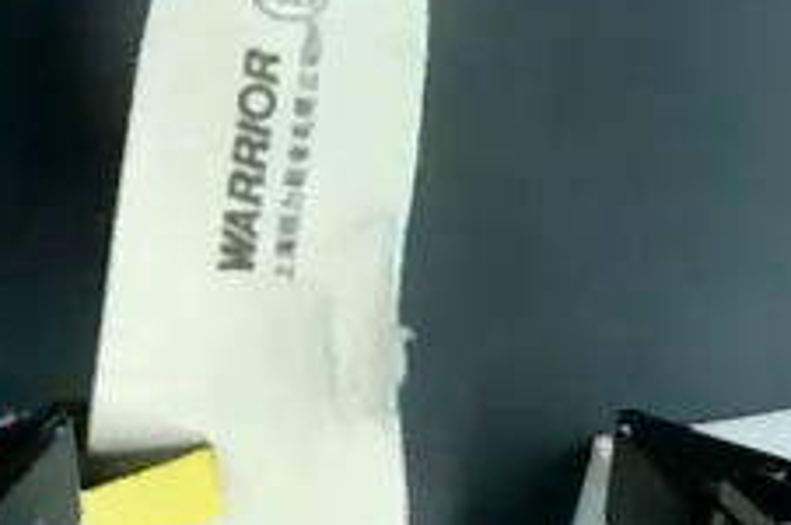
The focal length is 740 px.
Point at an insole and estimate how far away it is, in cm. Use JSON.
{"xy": [253, 341], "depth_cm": 17.2}
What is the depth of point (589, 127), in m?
0.338
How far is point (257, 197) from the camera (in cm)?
17.0
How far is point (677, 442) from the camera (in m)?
0.095
